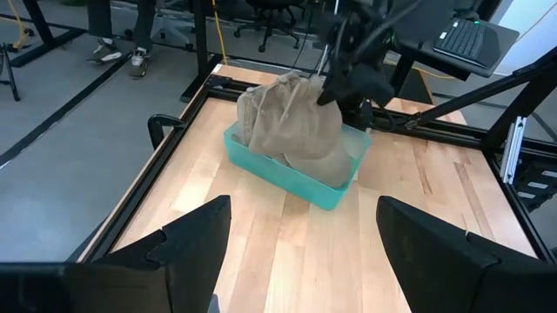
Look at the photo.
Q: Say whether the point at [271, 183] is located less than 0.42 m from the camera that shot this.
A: no
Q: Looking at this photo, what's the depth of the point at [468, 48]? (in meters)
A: 1.00 m
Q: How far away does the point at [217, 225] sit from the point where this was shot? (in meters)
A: 0.09 m
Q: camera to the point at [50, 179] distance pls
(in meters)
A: 1.51 m
